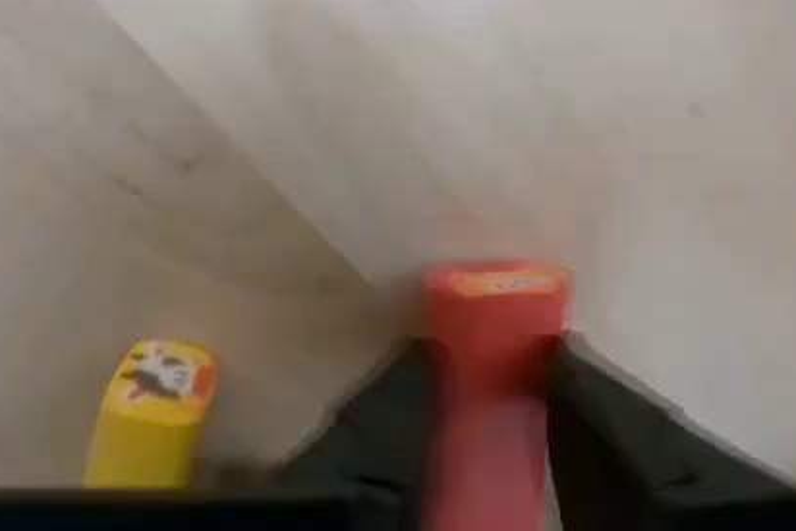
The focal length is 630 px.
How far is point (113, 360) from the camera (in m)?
0.112
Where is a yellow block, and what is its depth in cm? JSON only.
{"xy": [143, 421], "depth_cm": 9.4}
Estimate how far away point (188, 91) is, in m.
0.101
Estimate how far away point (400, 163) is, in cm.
10.9
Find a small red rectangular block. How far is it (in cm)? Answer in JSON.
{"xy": [491, 392], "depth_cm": 10.7}
